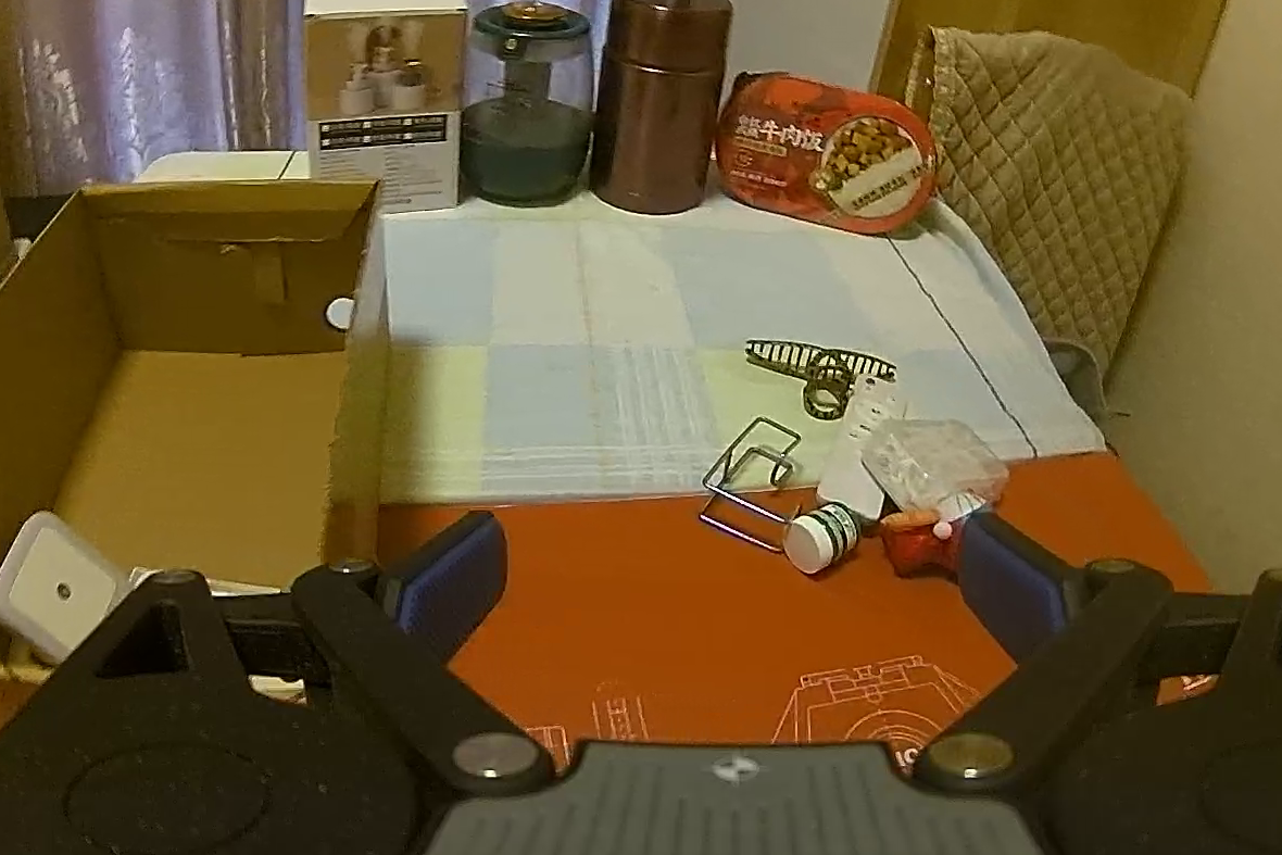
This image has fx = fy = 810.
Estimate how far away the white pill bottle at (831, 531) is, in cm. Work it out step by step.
True span: about 4.5 cm
Edge pixels: (786, 558), (858, 517)
Apparent span = sqrt((858 - 786)^2 + (558 - 517)^2) = 83 px
Depth = focal length * true span / apparent span = 810 * 4.5 / 83 = 43.9 cm
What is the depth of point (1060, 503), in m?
0.51
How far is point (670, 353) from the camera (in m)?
0.57
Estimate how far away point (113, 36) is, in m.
1.20
